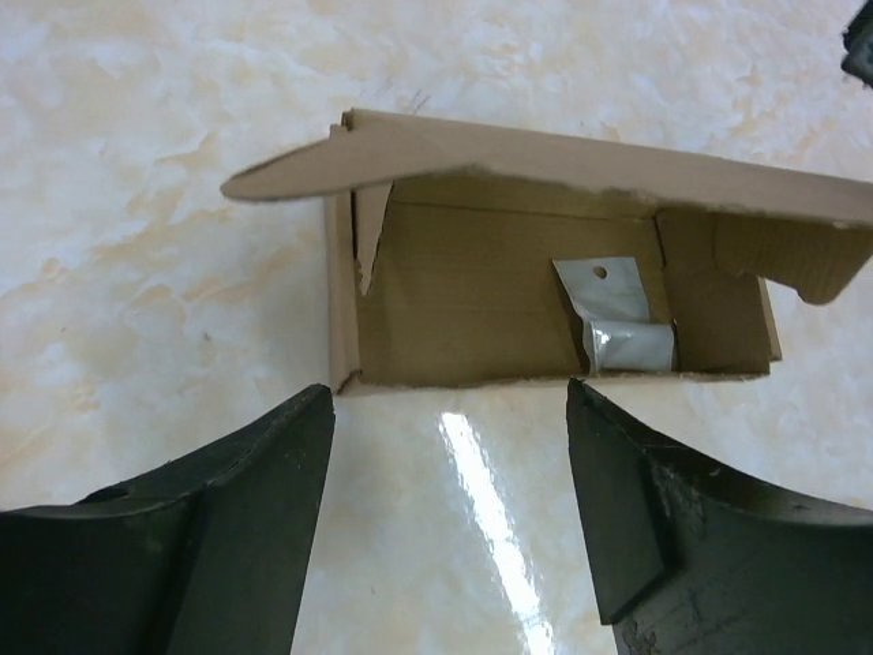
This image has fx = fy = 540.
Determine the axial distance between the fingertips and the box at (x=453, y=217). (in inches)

Roughly 4.8 inches ahead of the tips.

